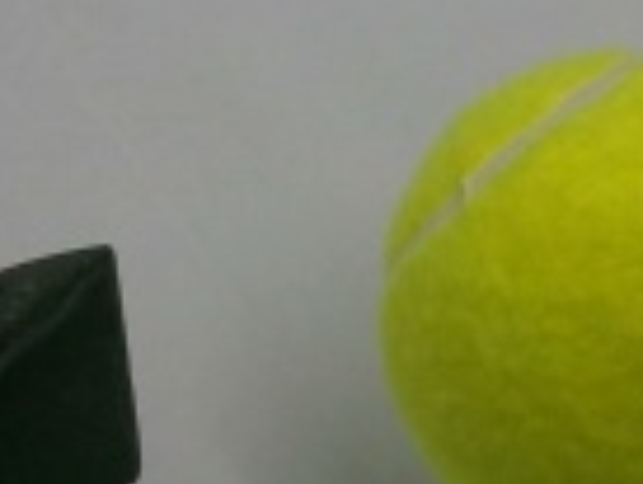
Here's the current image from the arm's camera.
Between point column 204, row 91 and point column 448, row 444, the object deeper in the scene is point column 204, row 91.
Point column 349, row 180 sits 185 mm from the camera.
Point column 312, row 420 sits 164 mm from the camera.
